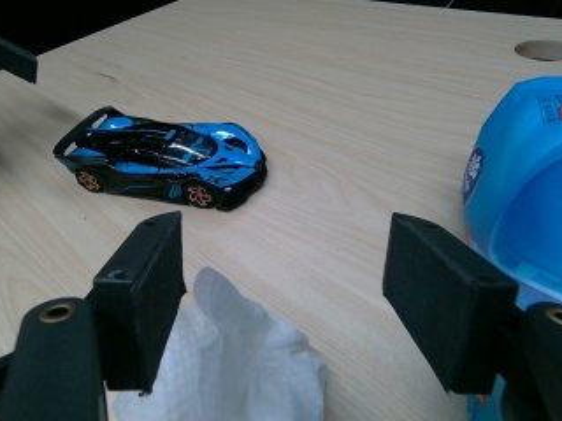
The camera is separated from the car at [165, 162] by 25 cm.
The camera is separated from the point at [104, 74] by 44 cm.
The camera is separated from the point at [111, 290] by 6 cm.
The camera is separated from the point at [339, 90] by 35 cm.
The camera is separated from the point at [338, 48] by 42 cm.
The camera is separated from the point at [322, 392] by 15 cm.
